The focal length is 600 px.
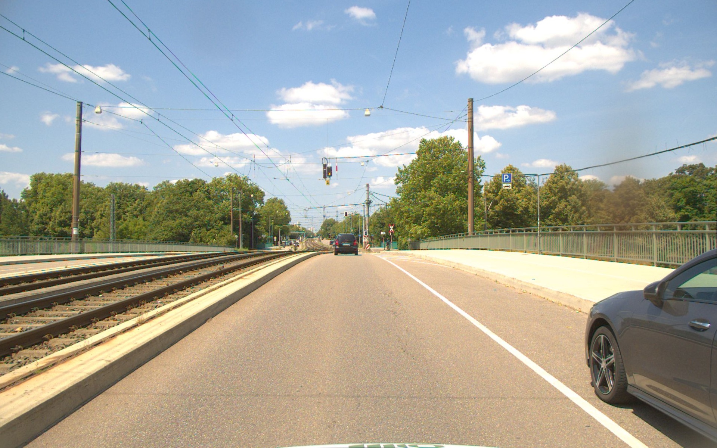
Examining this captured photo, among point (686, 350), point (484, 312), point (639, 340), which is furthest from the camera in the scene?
point (484, 312)

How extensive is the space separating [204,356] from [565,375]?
3.96 m

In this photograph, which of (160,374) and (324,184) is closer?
(160,374)

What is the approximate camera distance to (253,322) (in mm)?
9436

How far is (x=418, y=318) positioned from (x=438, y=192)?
67.9m

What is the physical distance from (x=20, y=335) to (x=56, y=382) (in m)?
3.20

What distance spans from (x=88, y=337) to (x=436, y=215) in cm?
6809

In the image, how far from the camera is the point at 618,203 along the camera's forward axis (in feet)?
253

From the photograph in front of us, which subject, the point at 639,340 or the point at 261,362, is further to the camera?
the point at 261,362

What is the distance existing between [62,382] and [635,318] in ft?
15.6

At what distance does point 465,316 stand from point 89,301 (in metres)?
7.02

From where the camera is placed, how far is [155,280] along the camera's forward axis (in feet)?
51.1

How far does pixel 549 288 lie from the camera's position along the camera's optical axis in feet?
43.1

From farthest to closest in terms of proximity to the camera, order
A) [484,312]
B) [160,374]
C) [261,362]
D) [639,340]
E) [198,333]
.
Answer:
[484,312] → [198,333] → [261,362] → [160,374] → [639,340]

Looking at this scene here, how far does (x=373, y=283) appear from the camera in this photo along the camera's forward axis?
16408 millimetres

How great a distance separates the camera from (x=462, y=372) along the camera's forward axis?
631 centimetres

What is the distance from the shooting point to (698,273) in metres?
4.41

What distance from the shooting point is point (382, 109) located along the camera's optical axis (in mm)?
31990

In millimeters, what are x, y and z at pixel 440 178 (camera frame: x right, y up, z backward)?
(9568, 5082, -76209)

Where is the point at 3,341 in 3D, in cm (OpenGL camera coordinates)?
(-432, -139, -722)

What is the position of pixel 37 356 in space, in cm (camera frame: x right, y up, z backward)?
(-340, -135, -628)

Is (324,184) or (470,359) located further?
(324,184)

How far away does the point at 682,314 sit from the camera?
425cm
